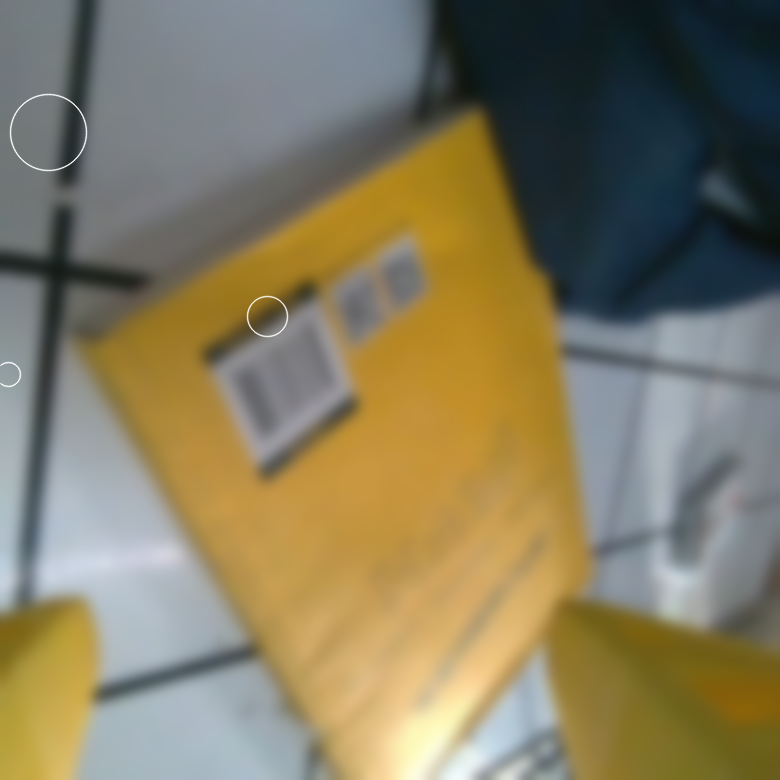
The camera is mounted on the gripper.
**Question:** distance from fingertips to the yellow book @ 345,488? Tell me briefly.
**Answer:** 83 mm, roughly.

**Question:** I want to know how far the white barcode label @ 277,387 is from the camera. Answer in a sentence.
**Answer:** The camera is 155 mm from the white barcode label @ 277,387.

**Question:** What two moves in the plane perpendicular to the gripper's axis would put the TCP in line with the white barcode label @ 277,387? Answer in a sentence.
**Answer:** Go 9 mm left and 5 mm up.

